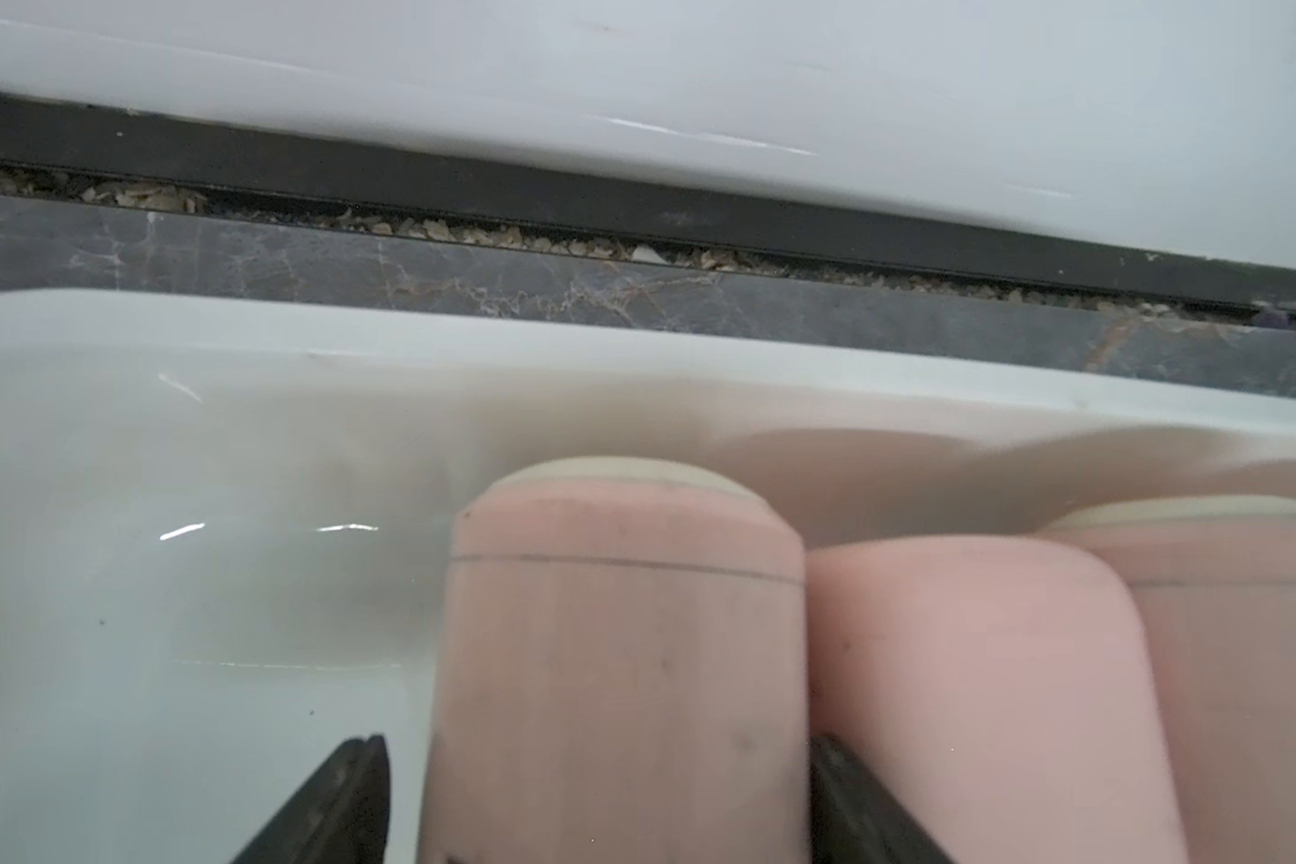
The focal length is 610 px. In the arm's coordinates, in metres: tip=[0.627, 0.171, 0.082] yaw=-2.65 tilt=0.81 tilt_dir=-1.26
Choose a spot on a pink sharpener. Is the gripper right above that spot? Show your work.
Pink sharpener: pixel (615, 677)
Where the gripper would land: (593, 766)
Gap right in the image ≈ -0.003 m
Gap up in the image ≈ 0.013 m
Image right, in the arm's axes = (cos(yaw), sin(yaw)) = (cos(-2.65), sin(-2.65)) = (-0.882, -0.472)
Image up, in the arm's axes = (-sin(yaw), cos(yaw)) = (0.472, -0.882)
Move = gap right · image right + gap up · image up = -0.003 · (-0.882, -0.472) + 0.013 · (0.472, -0.882) = (0.009, -0.010) m
Target = tip + move = (0.627, 0.171) + (0.009, -0.010) = (0.636, 0.161) m
Distance to move = √(0.009² + (-0.010)²) = 0.013 m
Lined up (within 0.02 m)? 0.013 < 0.02, so yes
